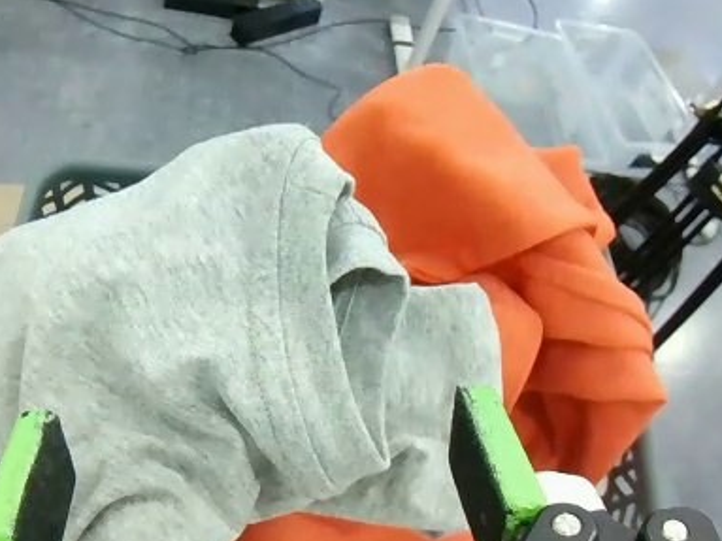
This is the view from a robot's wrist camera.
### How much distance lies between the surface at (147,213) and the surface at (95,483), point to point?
Measured in 3D, the distance from the surface at (147,213) to the surface at (95,483) is 83mm.

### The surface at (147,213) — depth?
The camera sees the surface at (147,213) at a depth of 204mm.

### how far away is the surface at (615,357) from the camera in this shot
The distance between the camera and the surface at (615,357) comes out to 294mm.

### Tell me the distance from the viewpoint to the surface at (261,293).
The surface at (261,293) appears at a camera distance of 197mm.

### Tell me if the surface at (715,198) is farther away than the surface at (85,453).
yes

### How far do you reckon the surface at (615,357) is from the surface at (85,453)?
Going straight from the surface at (615,357) to the surface at (85,453) covers 224mm.

